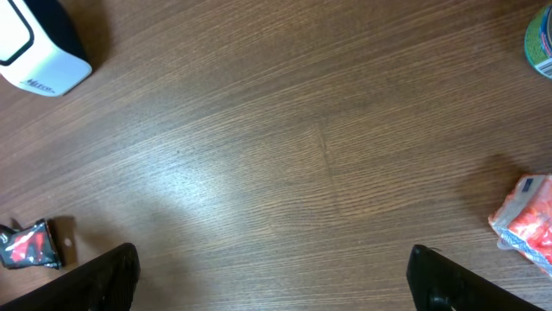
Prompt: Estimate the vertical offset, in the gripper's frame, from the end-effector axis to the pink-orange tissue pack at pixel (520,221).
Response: 5.7 centimetres down

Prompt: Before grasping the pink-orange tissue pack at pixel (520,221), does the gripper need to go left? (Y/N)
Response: N

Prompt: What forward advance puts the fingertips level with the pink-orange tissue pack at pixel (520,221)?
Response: about 9.3 centimetres

